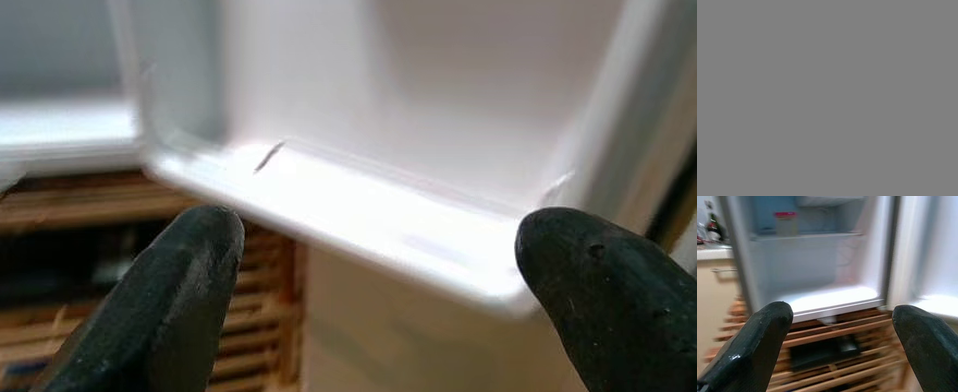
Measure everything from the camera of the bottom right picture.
Compared to point [905, 288], how much farther from the lens is point [821, 223]? Roughly is fine.
~312 mm

Which is nearest the camera out of point [767, 307] and point [914, 233]?
point [767, 307]

Could you figure out which of point [824, 300] and point [754, 286] is farther away?
point [824, 300]

What is the distance between the camera and point [905, 221]? Roughly is fine.
~402 mm

If I drew a straight line from point [767, 307] to point [905, 288], how long would it be? Roughly is fine.
~417 mm

